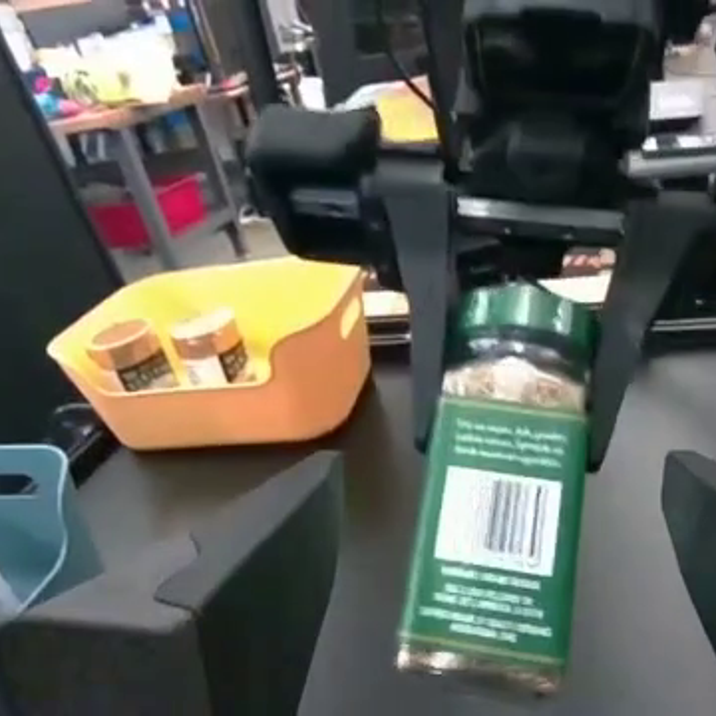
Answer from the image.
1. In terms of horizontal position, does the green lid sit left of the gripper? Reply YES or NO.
NO
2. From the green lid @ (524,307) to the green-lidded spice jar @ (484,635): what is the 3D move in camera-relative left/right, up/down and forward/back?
left: 0.013 metres / down: 0.082 metres / back: 0.027 metres
